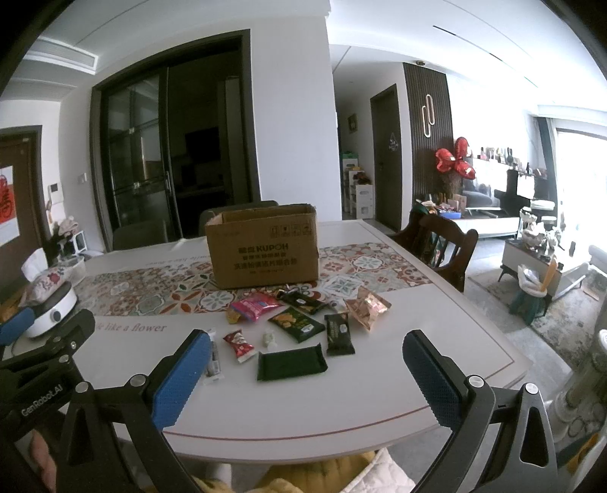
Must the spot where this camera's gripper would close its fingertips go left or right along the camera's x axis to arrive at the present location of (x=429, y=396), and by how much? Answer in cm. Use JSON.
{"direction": "right", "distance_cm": 4.8}

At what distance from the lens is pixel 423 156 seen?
93.05 inches

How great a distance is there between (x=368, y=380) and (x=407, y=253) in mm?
446

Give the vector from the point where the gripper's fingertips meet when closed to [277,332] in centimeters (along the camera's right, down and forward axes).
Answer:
(-5.0, 7.9, 23.8)

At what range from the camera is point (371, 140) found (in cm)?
338.9

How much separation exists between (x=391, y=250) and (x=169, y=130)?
6.145 ft

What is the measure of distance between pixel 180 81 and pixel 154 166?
76.8cm

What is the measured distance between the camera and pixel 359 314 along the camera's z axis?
35.8cm

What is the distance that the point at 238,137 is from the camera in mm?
1577

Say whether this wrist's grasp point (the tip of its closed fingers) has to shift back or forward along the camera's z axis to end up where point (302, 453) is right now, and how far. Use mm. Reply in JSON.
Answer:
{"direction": "forward", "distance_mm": 48}

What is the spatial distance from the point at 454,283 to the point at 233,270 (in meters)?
0.600

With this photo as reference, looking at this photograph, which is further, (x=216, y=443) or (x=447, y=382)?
(x=216, y=443)

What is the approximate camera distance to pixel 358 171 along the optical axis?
12.720 ft

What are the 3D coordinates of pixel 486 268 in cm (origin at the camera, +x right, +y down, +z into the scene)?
(182.8, 7.8, 187.4)

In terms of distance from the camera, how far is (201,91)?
4.516ft

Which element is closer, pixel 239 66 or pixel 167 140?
pixel 239 66

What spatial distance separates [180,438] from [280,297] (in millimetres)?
313

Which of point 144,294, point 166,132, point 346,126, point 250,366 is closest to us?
point 250,366

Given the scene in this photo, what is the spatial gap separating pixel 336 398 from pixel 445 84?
346.5cm

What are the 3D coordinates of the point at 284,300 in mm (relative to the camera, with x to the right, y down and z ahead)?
(-43, 75, 442)

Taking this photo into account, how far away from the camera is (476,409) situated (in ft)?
0.154

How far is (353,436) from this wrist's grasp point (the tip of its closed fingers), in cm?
16.7

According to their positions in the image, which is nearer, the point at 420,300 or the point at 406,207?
the point at 420,300

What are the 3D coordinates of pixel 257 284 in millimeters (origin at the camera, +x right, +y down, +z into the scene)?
(-109, 51, 501)

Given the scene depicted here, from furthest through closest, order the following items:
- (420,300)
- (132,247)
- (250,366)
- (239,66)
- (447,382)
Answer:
(239,66) → (132,247) → (420,300) → (250,366) → (447,382)

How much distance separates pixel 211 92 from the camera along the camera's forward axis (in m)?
1.405

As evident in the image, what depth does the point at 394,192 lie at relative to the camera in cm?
305.7
